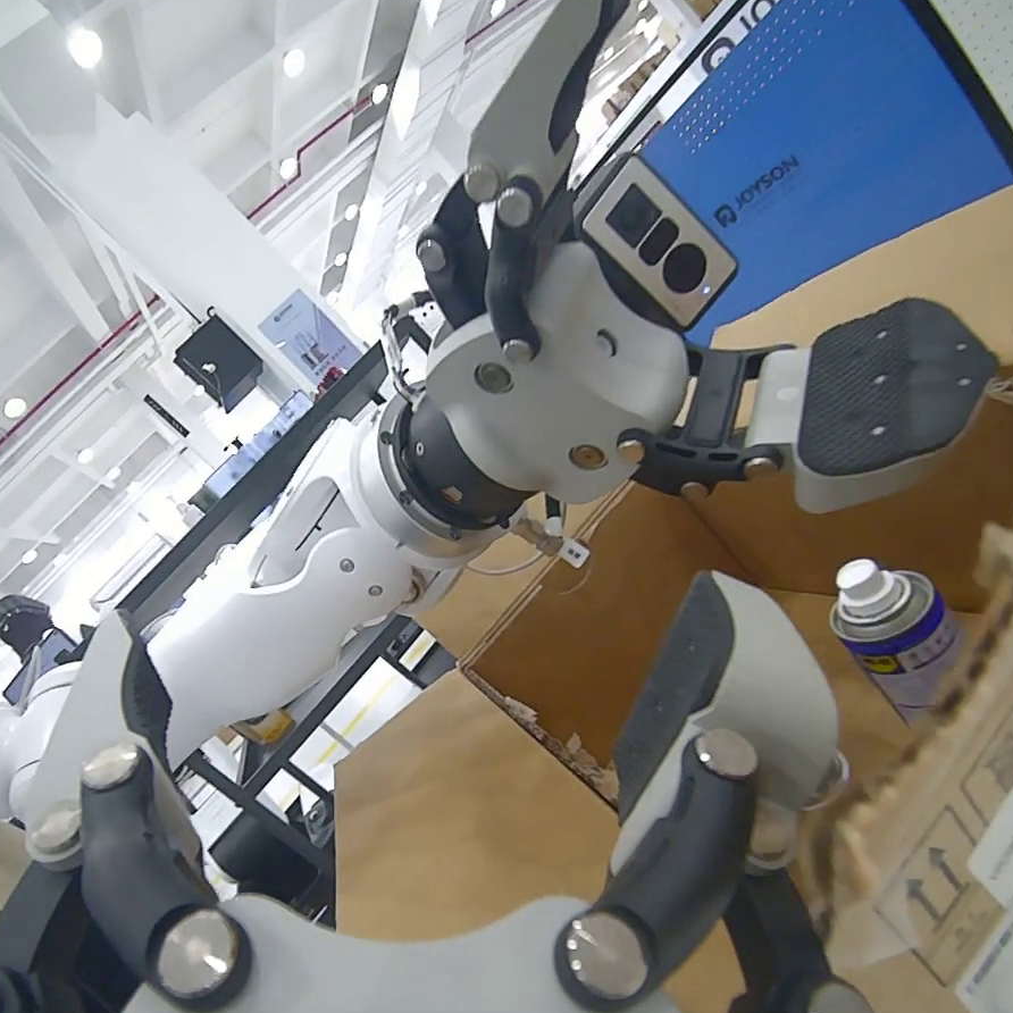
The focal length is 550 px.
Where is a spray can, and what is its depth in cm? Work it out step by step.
Location: (893, 637)
Edges: (856, 662), (941, 594)
Apparent span = √((941 - 856)² + (662 - 594)²) = 109 px
Actual span ≈ 4.6 cm
Depth = focal length × actual span / apparent span = 550 × 4.6 / 109 = 23.2 cm
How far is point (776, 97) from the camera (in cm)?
177.9
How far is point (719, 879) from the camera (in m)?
0.06
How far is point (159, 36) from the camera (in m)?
3.63
